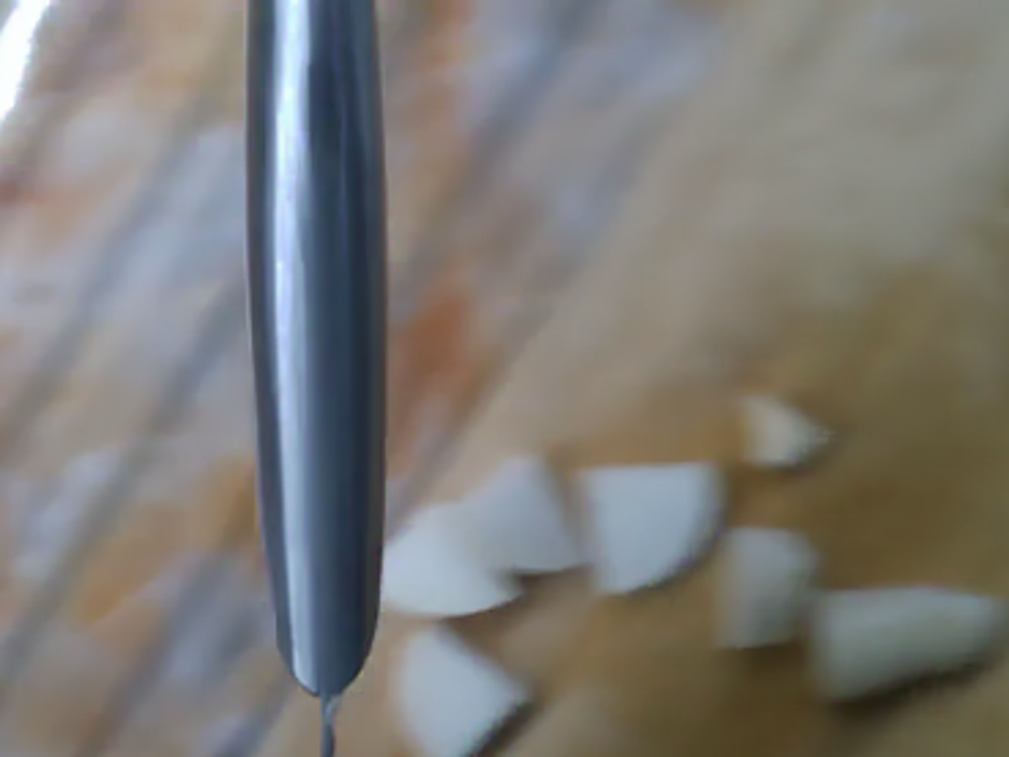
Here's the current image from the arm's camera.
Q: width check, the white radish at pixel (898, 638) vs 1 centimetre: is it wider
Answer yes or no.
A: yes
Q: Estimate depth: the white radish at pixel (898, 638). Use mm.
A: 327 millimetres
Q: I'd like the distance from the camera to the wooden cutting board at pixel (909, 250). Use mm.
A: 322 millimetres
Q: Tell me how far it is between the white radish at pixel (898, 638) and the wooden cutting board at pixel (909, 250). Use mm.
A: 102 millimetres
